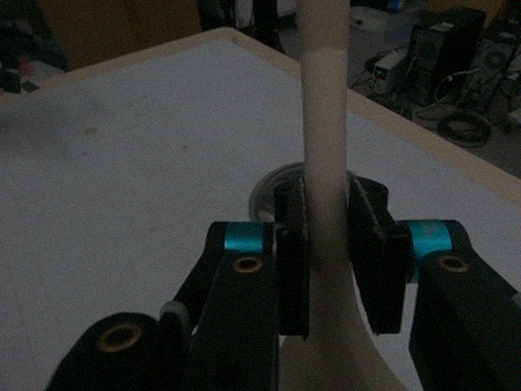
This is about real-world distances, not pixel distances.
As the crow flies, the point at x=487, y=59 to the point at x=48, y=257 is 178.5cm.
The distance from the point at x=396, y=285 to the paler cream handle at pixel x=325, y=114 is 4.7cm.
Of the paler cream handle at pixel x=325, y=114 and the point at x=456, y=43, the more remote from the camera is the point at x=456, y=43.
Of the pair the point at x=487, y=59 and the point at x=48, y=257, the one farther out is the point at x=487, y=59.
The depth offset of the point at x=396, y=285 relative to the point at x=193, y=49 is -66.7cm.
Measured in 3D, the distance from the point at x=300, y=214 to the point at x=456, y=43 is 184.9cm.
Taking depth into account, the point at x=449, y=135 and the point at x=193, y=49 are 126.4cm apart.
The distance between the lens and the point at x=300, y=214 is 8.6cm.
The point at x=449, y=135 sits 152.3cm from the camera.
